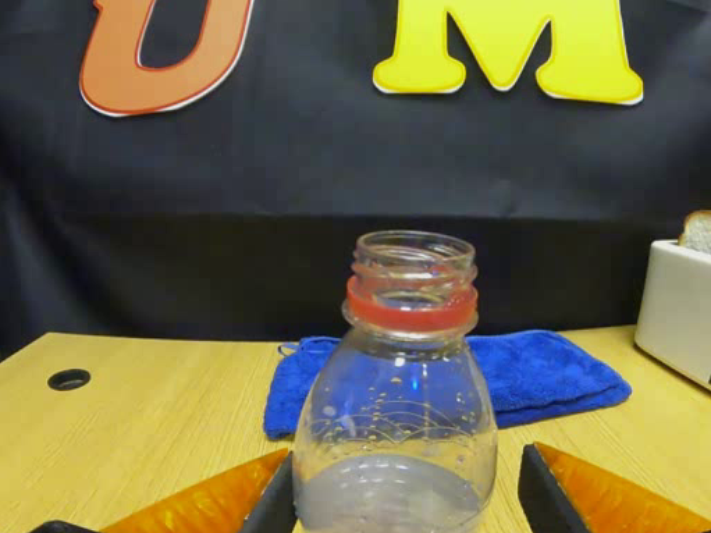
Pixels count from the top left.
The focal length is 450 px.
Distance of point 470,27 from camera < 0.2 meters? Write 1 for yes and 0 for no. 0
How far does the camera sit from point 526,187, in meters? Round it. It's roughly 0.46 meters from the lens.
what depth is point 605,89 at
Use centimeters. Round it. It's 43 centimeters away.
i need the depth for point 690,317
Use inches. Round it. 14 inches.
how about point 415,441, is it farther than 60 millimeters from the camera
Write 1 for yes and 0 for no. 1
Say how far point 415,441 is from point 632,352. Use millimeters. I'd say 484 millimeters.
